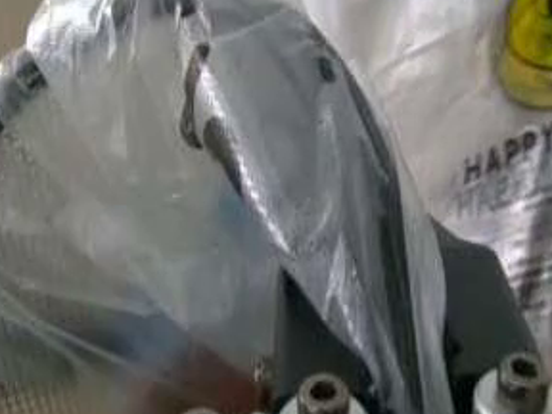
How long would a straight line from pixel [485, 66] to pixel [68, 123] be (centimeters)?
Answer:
32.0 cm
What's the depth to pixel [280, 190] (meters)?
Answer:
0.115 m
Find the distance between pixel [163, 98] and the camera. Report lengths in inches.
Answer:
6.1 in
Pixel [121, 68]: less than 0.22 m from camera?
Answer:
Yes
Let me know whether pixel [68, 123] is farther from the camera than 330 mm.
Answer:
No
